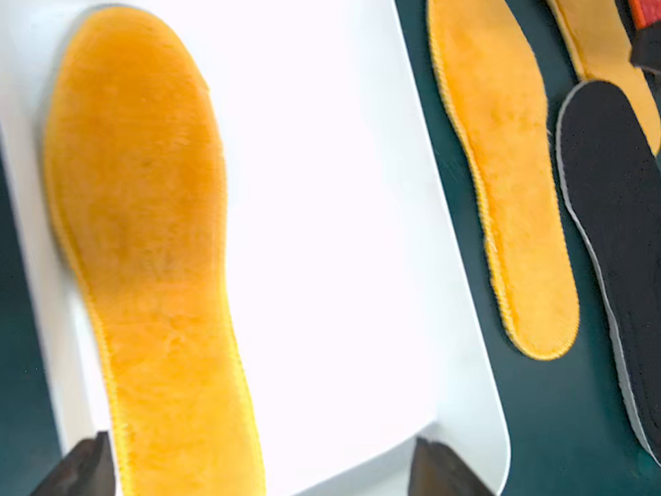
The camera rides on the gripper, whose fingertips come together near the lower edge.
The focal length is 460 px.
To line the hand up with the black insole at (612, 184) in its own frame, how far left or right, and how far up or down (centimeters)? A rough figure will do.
right: 23 cm; down: 4 cm

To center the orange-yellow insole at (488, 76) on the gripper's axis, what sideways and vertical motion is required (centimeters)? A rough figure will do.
right: 14 cm; up: 3 cm

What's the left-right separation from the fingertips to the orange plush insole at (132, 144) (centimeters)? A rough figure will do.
left: 6 cm

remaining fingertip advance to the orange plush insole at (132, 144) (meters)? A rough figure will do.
0.14 m

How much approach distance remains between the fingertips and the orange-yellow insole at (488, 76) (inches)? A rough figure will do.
9 in

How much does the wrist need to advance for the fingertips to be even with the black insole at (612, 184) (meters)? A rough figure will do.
0.22 m

